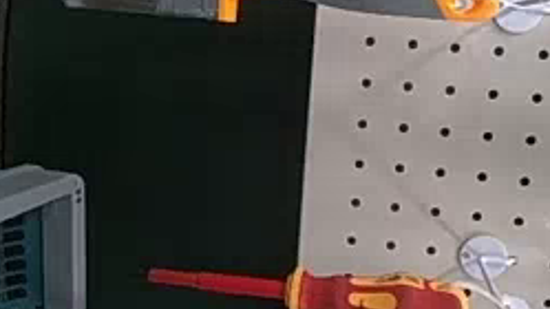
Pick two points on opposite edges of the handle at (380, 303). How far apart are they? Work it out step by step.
Actual size ≈ 10.0 cm
Edge pixels: (286, 299), (469, 307)
Apparent size = √((469 - 286)² + (307 - 299)²) = 183 px
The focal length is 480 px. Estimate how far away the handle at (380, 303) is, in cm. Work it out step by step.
Distance from the camera = focal length · actual size / apparent size = 480 · 10.0 / 183 = 26.2 cm
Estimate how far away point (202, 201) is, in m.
0.386
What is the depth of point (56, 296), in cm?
26.8
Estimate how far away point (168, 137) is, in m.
0.381
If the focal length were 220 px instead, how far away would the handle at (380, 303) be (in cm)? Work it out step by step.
Distance from the camera = focal length · actual size / apparent size = 220 · 10.0 / 183 = 12.0 cm
